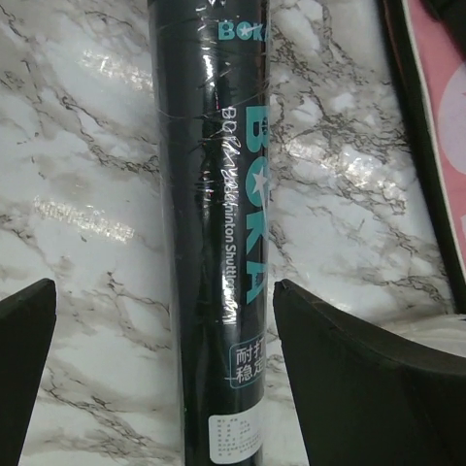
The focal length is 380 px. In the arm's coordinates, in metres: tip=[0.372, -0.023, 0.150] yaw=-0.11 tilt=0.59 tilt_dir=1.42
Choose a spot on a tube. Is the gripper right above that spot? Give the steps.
Tube: pixel (208, 43)
Where the gripper would land: (166, 228)
Gap right in the image ≈ 0.021 m
Gap up in the image ≈ 0.098 m
Image right, in the arm's axes = (cos(yaw), sin(yaw)) = (cos(-0.11), sin(-0.11)) = (0.994, -0.110)
Image up, in the arm's axes = (-sin(yaw), cos(yaw)) = (0.110, 0.994)
Move = gap right × image right + gap up × image up = 0.021 × (0.994, -0.110) + 0.098 × (0.110, 0.994) = (0.032, 0.095) m
Target = tip + move = (0.372, -0.023) + (0.032, 0.095) = (0.404, 0.072) m
Distance to move = √(0.032² + 0.095²) = 0.100 m
Lined up (within 0.02 m)? 0.100 ≥ 0.02, so no
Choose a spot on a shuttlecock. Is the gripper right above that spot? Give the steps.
Shuttlecock: pixel (447, 332)
Where the gripper would land: (166, 228)
Gap right in the image ≈ 0.197 m
Gap up in the image ≈ -0.080 m
Image right, in the arm's axes = (cos(yaw), sin(yaw)) = (cos(-0.11), sin(-0.11)) = (0.994, -0.110)
Image up, in the arm's axes = (-sin(yaw), cos(yaw)) = (0.110, 0.994)
Move = gap right × image right + gap up × image up = 0.197 × (0.994, -0.110) + (-0.080) × (0.110, 0.994) = (0.187, -0.101) m
Target = tip + move = (0.372, -0.023) + (0.187, -0.101) = (0.559, -0.124) m
Distance to move = √(0.187² + (-0.101)²) = 0.213 m
Lined up (within 0.02 m)? 0.213 ≥ 0.02, so no
